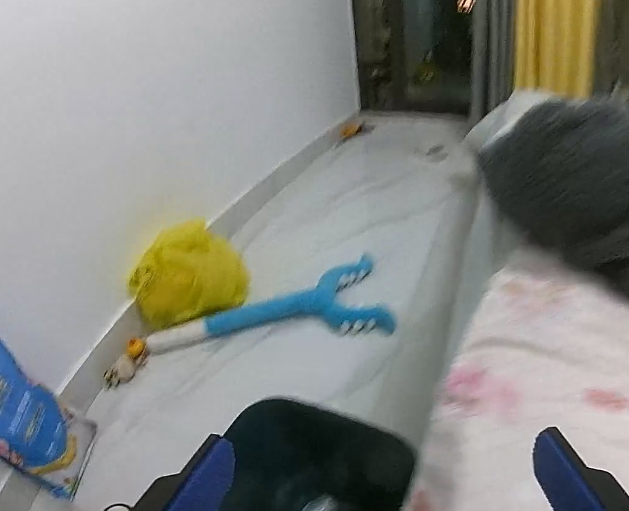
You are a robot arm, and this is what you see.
Compute the depth of the surface at (361,20) in camera coordinates. around 200 centimeters
Tell me the distance from the viewpoint to the surface at (429,28). around 195 centimeters
Give the depth of the surface at (472,172) relative to the camera. around 151 centimeters
How far away from the viewer does the surface at (505,188) sit? around 30 centimeters
dist the surface at (472,172) to the surface at (429,28)? around 113 centimeters
What distance is the surface at (367,39) from the camera at? around 208 centimeters
